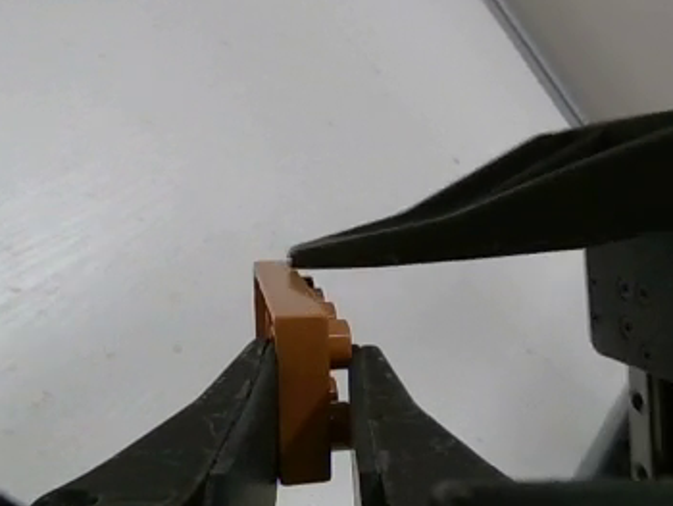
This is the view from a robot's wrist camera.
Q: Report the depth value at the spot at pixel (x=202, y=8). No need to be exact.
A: Close to 19 inches.
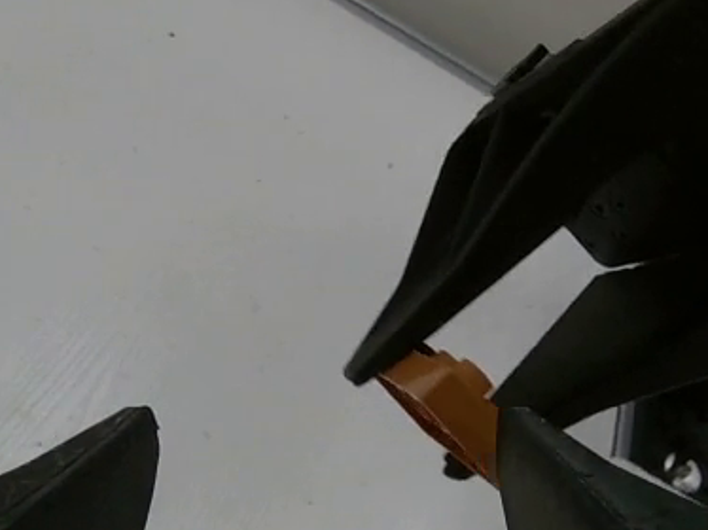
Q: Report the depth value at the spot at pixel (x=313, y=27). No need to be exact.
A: Close to 26 inches.
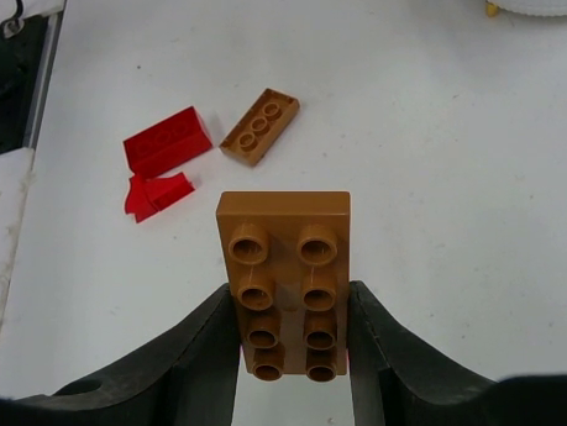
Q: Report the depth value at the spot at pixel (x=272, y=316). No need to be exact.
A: Close to 5 inches.
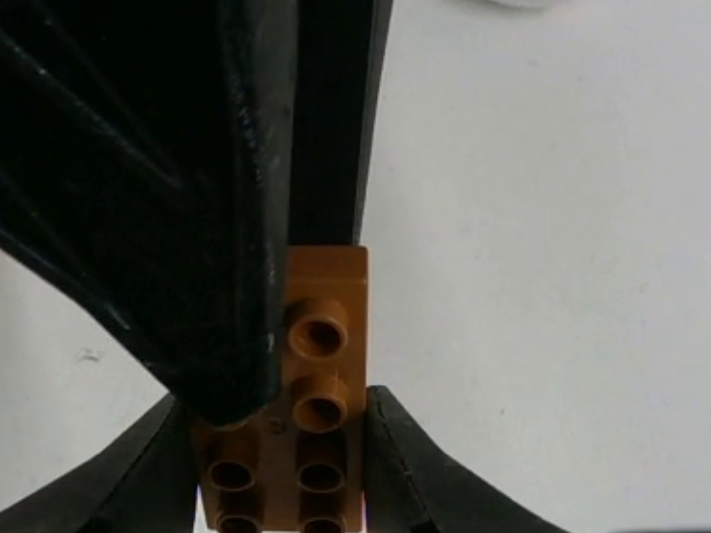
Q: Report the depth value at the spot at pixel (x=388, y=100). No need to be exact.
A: Close to 16 inches.
